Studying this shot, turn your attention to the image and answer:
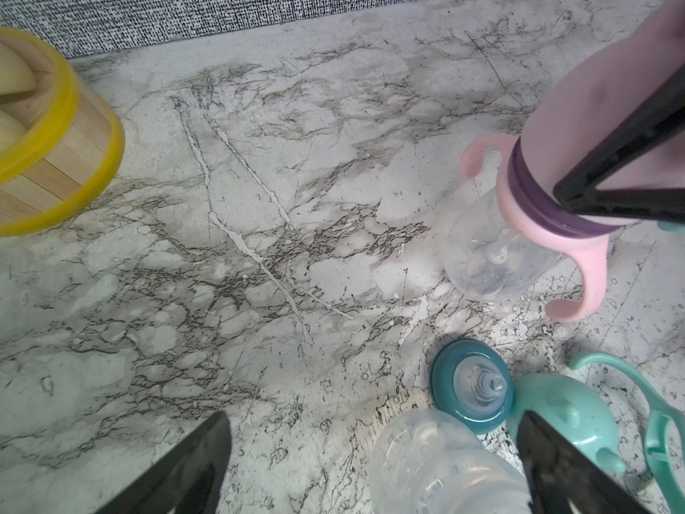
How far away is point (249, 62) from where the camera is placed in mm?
344

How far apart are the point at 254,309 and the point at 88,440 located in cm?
13.7

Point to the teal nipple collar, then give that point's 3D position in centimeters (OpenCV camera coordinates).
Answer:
[472,391], at (9.4, 9.0, 19.7)

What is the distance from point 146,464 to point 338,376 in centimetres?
14.4

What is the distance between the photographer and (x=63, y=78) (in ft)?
0.830

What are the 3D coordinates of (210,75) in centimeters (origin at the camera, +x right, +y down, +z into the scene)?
(-14.5, -18.9, 33.7)

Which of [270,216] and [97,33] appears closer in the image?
[270,216]

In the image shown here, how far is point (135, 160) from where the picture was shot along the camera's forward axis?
0.982 ft

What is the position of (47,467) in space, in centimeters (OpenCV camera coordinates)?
(-20.1, 13.5, 21.4)

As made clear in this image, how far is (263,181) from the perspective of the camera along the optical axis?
29.0cm

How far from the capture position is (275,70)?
1.116ft

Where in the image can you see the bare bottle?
[432,463]

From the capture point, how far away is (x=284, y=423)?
0.219m

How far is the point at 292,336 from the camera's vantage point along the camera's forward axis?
240 millimetres

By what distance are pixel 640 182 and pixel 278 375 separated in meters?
0.235

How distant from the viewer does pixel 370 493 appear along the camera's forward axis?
0.195 m

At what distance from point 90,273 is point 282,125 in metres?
0.213

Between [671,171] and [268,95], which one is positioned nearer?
[671,171]

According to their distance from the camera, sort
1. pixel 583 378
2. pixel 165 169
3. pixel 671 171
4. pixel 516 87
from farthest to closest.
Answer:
1. pixel 516 87
2. pixel 165 169
3. pixel 583 378
4. pixel 671 171
